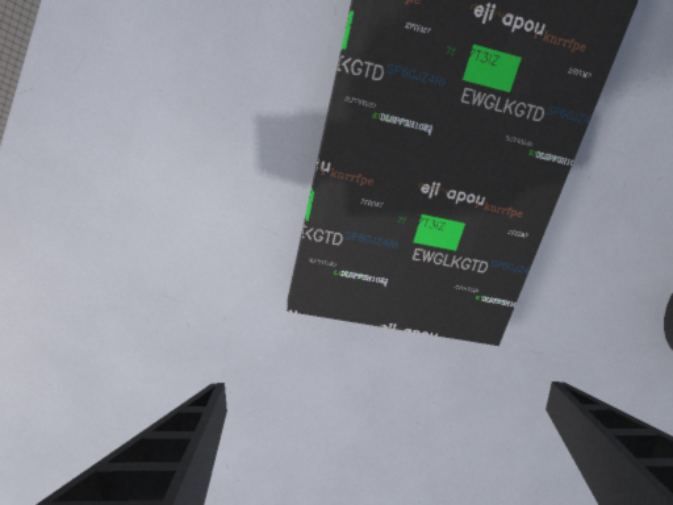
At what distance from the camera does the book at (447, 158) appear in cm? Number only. 21.8
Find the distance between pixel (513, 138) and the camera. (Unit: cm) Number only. 21.8
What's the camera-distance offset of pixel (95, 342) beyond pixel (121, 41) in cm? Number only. 5.1
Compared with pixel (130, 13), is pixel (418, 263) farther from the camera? Yes
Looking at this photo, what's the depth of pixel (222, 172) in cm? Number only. 22.4
